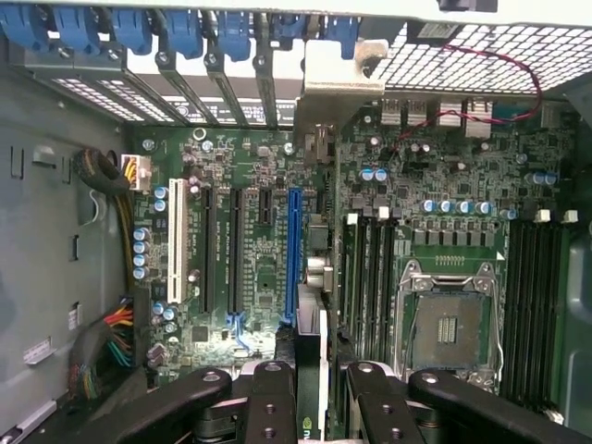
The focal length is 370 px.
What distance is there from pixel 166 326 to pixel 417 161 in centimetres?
21.9

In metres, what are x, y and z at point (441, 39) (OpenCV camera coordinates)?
(0.053, -0.068, 0.130)

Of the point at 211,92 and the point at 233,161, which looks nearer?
the point at 211,92

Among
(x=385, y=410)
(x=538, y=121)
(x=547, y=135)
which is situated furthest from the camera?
(x=547, y=135)

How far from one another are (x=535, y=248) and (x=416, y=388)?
0.740 feet

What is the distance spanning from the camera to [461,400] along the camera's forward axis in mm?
90

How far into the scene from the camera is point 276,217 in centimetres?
26.3

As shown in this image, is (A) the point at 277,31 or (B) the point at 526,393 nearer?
(A) the point at 277,31

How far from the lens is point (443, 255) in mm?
267

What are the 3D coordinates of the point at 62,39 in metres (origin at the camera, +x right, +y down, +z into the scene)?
(-0.090, -0.072, 0.139)

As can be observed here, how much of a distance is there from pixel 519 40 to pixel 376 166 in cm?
12.5

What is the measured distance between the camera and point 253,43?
149 millimetres

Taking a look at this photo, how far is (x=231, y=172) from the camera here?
261 millimetres

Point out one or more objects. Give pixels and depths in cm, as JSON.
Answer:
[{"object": "blue slot latches", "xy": [186, 32], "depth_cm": 13.6}, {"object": "motherboard", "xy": [253, 277], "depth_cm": 26.5}, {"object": "empty processor socket", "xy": [449, 325], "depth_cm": 26.9}, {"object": "gpu", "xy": [311, 371], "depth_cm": 12.8}]

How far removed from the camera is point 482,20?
0.113m

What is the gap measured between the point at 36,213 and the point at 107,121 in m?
0.086

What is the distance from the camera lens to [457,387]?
0.096m

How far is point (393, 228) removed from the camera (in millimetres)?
259
